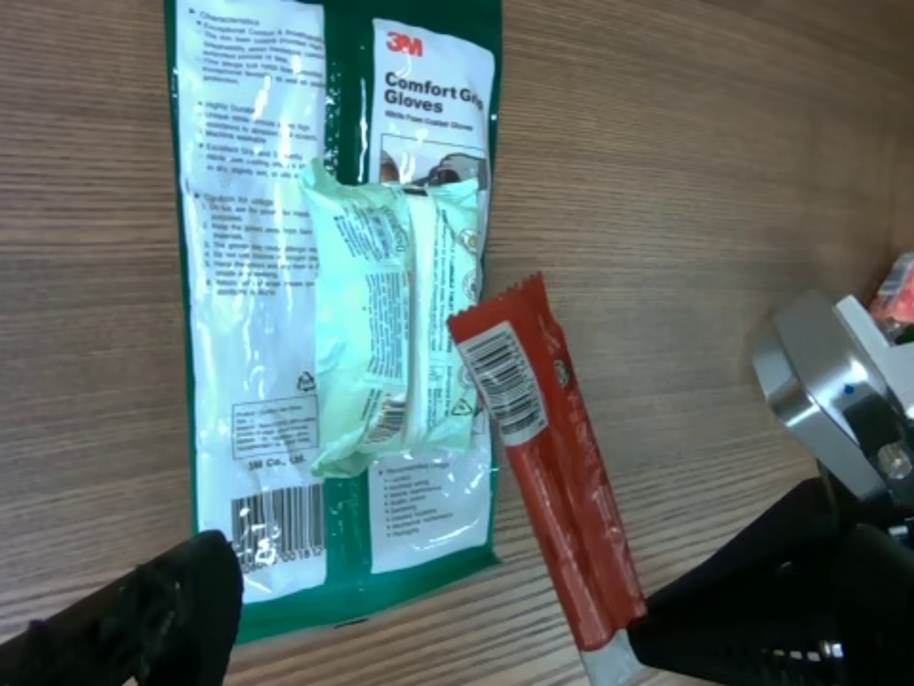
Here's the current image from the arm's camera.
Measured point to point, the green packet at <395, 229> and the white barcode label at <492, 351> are 8.5 cm apart.
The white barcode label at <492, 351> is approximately 1.5 cm in width.
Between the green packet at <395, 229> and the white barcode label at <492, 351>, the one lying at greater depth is the green packet.
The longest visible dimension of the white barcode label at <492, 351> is 3.2 cm.
